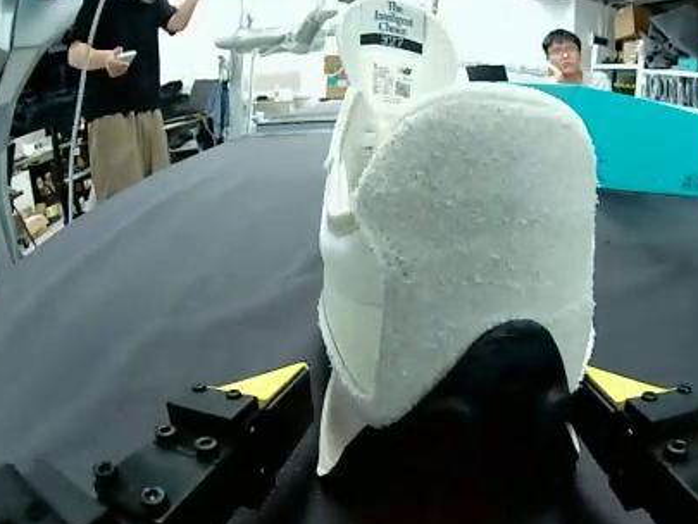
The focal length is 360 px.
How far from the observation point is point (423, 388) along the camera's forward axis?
0.079m

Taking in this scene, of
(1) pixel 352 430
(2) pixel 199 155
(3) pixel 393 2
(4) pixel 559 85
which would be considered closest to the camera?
(1) pixel 352 430

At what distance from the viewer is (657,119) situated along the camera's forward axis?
33.1 cm

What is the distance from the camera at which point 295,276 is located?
23.8 centimetres

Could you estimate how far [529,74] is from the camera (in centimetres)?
342.2

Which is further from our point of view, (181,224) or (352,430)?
(181,224)

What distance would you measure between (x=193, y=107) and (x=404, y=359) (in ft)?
8.473

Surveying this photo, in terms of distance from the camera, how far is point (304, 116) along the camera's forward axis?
57.94 inches

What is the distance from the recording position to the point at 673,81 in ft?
6.796

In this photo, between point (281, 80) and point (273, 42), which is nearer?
point (273, 42)

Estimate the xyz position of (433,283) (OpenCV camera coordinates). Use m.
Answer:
(0.017, 0.004, 0.073)

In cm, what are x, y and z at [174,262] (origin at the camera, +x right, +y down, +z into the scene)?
(-14.0, 0.3, 26.6)

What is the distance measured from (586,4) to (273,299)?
5608 millimetres

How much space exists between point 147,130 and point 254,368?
141.0 cm

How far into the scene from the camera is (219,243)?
291mm

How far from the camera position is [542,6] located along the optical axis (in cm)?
348.3

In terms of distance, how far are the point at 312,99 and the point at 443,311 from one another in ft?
15.221

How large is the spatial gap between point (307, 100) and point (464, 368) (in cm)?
465.3

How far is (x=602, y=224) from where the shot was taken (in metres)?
0.290

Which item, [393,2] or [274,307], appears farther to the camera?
[274,307]

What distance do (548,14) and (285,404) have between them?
5463 millimetres

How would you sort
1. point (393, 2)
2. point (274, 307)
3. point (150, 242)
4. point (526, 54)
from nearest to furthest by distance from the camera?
point (393, 2), point (274, 307), point (150, 242), point (526, 54)

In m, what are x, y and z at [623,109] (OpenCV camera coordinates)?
(0.342, -0.199, 0.336)
